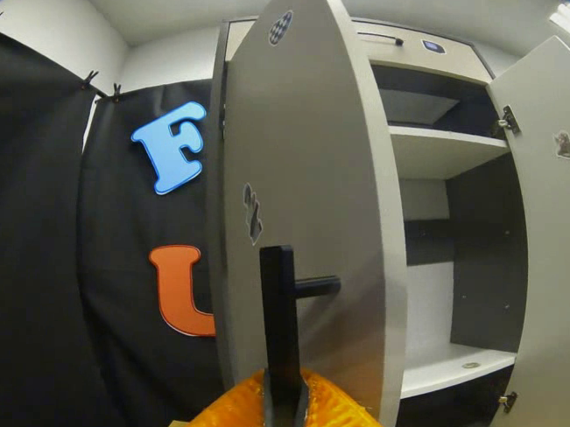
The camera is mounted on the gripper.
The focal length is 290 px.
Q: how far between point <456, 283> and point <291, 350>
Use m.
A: 0.632 m
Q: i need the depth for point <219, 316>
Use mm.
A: 284 mm
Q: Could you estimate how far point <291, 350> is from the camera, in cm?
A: 10.4 cm
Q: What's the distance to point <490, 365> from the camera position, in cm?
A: 29.9 cm
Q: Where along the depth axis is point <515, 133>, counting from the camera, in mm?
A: 333 mm
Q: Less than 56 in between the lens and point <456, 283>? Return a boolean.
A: True
